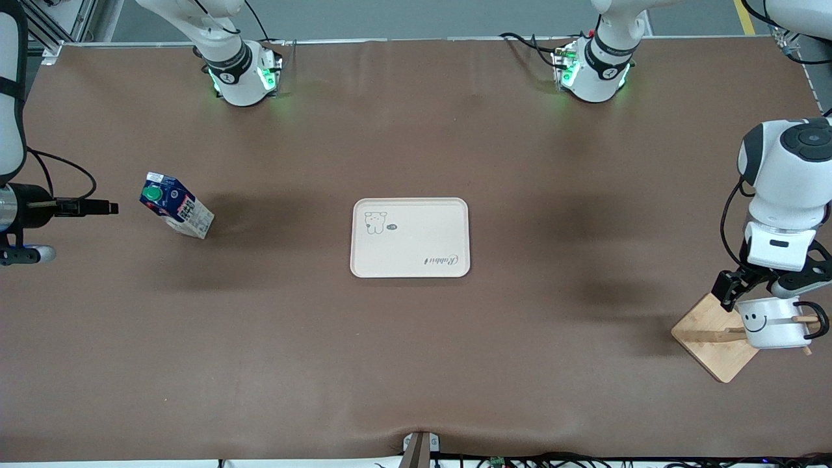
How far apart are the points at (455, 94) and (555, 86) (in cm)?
30.1
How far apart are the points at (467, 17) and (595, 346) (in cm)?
204.2
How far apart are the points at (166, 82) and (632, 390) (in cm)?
154.9
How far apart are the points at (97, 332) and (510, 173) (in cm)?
113.3
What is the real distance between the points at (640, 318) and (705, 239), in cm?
29.0
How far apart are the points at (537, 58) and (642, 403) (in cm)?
100.4
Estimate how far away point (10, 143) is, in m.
0.544
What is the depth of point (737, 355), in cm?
99.5
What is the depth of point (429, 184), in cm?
118.4
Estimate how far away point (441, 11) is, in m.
2.439
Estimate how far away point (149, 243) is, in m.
1.135
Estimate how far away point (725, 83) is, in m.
1.284
